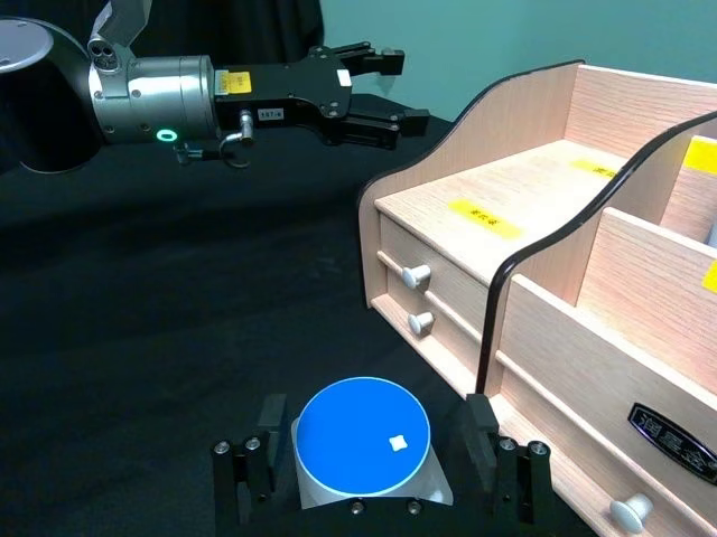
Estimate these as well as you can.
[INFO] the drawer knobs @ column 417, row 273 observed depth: 0.247 m.
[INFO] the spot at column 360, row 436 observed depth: 0.172 m.
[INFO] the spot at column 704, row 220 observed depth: 0.222 m.
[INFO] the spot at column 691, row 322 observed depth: 0.184 m.
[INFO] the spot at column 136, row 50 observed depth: 0.749 m.
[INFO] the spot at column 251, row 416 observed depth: 0.250 m.
